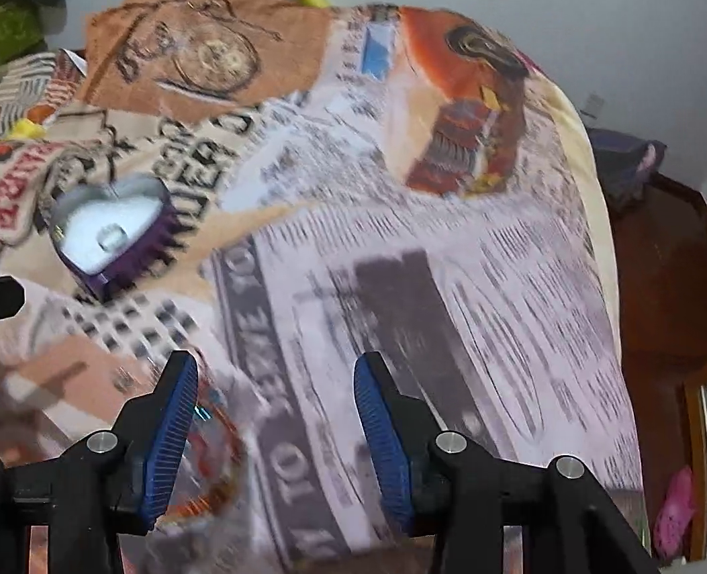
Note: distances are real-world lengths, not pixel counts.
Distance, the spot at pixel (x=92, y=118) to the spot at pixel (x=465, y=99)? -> roughly 51.4 centimetres
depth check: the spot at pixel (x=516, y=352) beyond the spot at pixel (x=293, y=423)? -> yep
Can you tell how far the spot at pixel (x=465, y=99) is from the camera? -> roughly 50.7 centimetres
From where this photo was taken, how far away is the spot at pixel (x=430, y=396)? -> roughly 22.2 centimetres
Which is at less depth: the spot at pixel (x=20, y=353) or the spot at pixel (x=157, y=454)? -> the spot at pixel (x=157, y=454)
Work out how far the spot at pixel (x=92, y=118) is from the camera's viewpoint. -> roughly 45.2 centimetres
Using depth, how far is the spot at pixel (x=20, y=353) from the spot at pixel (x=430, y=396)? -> roughly 26.5 centimetres
